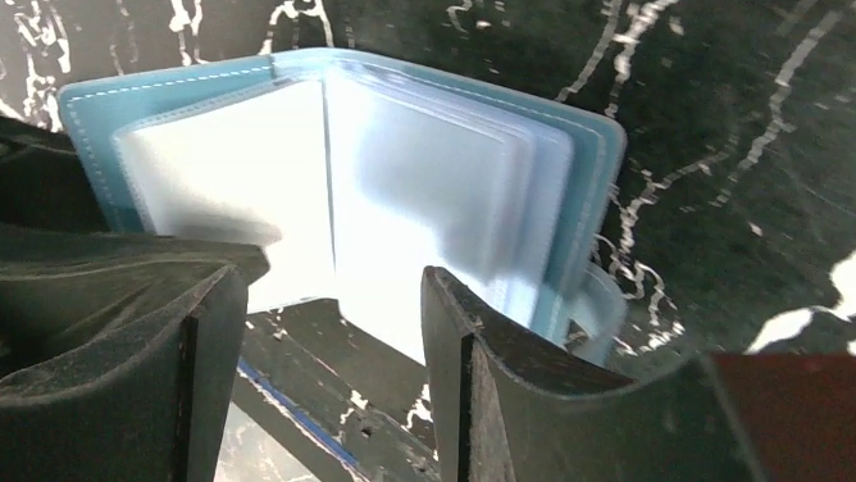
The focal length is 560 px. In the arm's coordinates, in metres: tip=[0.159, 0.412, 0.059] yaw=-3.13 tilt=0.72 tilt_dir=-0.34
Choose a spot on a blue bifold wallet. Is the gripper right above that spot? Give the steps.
Blue bifold wallet: at (355, 160)
Where the gripper would land: (392, 226)
Offset right in the picture ≈ -0.014 m
Offset up in the picture ≈ 0.018 m
Picture right, in the arm's axes = (cos(yaw), sin(yaw)) = (cos(-3.13), sin(-3.13)) = (-1.000, -0.012)
Picture up, in the arm's axes = (-sin(yaw), cos(yaw)) = (0.012, -1.000)
Move = offset right × picture right + offset up × picture up = -0.014 × (-1.000, -0.012) + 0.018 × (0.012, -1.000) = (0.014, -0.018) m
Goal = tip + move = (0.159, 0.412) + (0.014, -0.018) = (0.173, 0.394) m
Length of the move = √(0.014² + (-0.018)²) = 0.023 m
Lined up (within 0.02 m)? 0.023 ≥ 0.02, so no
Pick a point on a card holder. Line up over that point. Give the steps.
Card holder: at (128, 116)
Where the gripper would land: (392, 226)
Offset right in the picture ≈ -0.064 m
Offset up in the picture ≈ 0.033 m
Picture right, in the arm's axes = (cos(yaw), sin(yaw)) = (cos(-3.13), sin(-3.13)) = (-1.000, -0.012)
Picture up, in the arm's axes = (-sin(yaw), cos(yaw)) = (0.012, -1.000)
Move = offset right × picture right + offset up × picture up = -0.064 × (-1.000, -0.012) + 0.033 × (0.012, -1.000) = (0.064, -0.032) m
Goal = tip + move = (0.159, 0.412) + (0.064, -0.032) = (0.223, 0.380) m
Length of the move = √(0.064² + (-0.032)²) = 0.072 m
Lined up already (within 0.02 m)? 0.072 ≥ 0.02, so no
